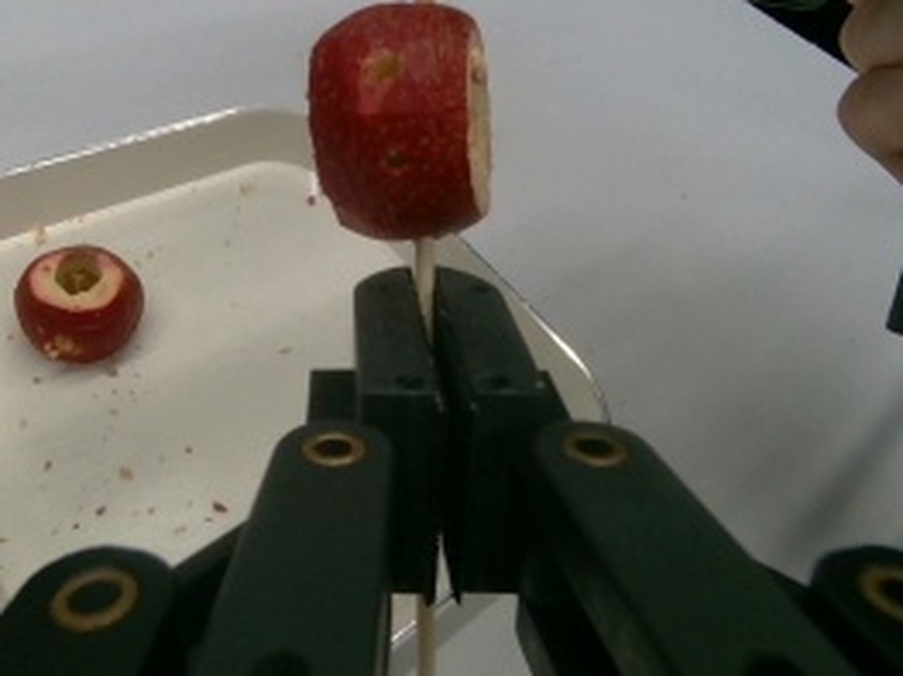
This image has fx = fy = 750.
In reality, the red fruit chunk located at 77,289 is 1.2 inches wide.
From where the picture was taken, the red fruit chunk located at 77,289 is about 7.1 inches away.
